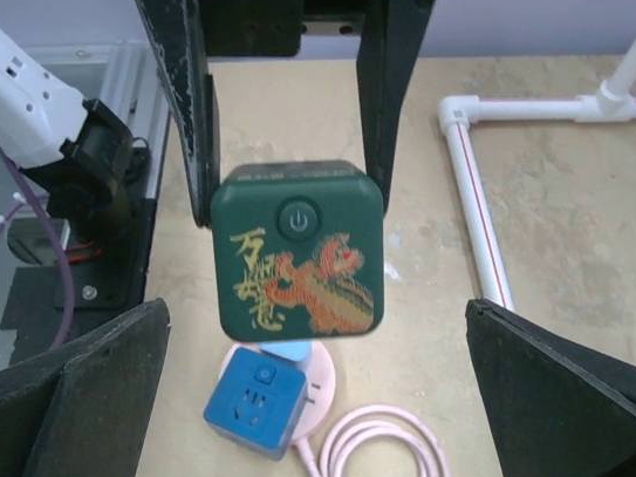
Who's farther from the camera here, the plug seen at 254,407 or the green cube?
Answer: the plug
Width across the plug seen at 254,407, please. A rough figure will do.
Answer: approximately 6 cm
